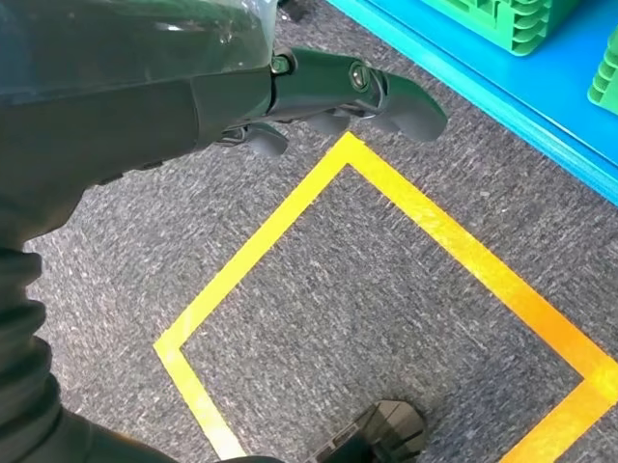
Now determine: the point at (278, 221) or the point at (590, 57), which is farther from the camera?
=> The point at (278, 221)
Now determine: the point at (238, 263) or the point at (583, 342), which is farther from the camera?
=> The point at (238, 263)
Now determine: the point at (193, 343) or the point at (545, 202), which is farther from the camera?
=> The point at (193, 343)
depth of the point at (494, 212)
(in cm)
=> Roughly 62.0 cm
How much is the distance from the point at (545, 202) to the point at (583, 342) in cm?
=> Roughly 20.3 cm
